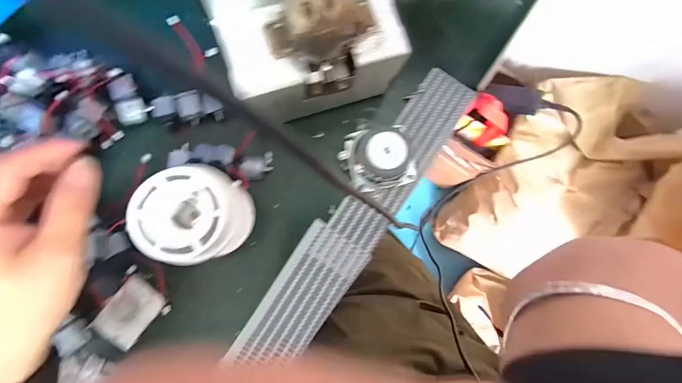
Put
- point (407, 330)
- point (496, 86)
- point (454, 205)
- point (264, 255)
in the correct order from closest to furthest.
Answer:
point (407, 330) → point (264, 255) → point (496, 86) → point (454, 205)

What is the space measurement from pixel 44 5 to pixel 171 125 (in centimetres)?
13.3

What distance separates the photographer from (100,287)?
26.2cm

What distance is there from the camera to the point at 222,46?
22.0 cm

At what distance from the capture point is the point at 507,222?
80.9 cm

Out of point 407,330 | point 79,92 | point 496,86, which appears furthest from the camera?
point 496,86

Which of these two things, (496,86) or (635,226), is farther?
(496,86)

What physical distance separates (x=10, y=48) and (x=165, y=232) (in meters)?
0.224

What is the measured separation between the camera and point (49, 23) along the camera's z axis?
10.88 inches

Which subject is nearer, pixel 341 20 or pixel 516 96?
pixel 341 20

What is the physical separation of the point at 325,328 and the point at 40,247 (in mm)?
253

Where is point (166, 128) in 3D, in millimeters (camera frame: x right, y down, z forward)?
(-144, -53, 278)

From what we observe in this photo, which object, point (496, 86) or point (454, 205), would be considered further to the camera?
point (454, 205)

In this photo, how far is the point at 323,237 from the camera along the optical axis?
290mm

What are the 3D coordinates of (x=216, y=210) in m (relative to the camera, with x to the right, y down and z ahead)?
(-0.076, 0.012, 0.204)

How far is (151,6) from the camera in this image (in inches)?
11.83

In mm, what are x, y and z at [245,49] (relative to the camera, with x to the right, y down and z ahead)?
(-62, -93, 219)

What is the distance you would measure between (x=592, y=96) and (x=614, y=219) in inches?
10.38

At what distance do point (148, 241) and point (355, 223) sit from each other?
158 millimetres

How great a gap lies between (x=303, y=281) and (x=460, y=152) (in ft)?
1.945

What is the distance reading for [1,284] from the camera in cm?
16.1

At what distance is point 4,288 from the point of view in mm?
162

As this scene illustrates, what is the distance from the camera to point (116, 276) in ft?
0.881
